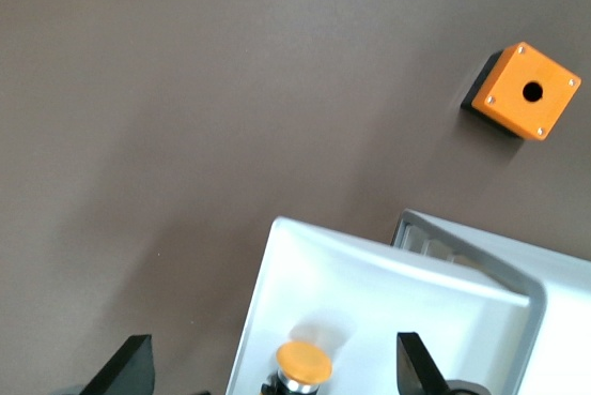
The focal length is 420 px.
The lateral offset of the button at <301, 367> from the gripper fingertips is 0.5 inches to the right.
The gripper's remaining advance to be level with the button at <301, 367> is 3.6 inches.
